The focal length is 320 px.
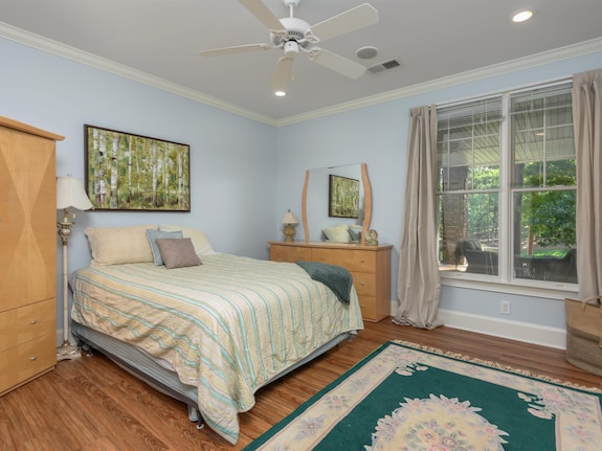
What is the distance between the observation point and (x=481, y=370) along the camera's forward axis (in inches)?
94.7

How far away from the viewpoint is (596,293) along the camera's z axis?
258 cm

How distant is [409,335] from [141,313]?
2439mm

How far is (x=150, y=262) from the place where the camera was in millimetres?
3120

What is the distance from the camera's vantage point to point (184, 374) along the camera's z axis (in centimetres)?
175

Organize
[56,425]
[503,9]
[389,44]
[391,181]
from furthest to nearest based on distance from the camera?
[391,181] → [389,44] → [503,9] → [56,425]

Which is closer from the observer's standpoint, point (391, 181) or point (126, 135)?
point (126, 135)

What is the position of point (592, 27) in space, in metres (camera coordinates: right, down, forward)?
(2.28, -1.55, 2.46)

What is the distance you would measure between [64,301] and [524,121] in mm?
4445

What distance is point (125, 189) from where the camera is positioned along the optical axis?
10.8ft

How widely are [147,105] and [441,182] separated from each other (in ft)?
10.8

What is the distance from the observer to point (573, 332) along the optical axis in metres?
2.54

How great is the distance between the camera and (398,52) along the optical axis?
2869 mm

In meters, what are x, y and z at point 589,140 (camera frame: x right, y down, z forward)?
(2.39, -0.70, 2.60)

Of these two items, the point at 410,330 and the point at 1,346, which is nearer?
the point at 1,346

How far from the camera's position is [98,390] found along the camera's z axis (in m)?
2.19

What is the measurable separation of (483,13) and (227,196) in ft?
10.7

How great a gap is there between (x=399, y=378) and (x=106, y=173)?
124 inches

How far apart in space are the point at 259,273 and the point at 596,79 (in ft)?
10.5

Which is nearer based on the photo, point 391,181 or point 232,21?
point 232,21

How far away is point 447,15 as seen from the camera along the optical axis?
2.34 meters

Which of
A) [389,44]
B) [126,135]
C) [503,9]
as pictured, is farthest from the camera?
[126,135]

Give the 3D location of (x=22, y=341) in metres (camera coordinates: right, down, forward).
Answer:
(-1.90, 0.79, 2.26)
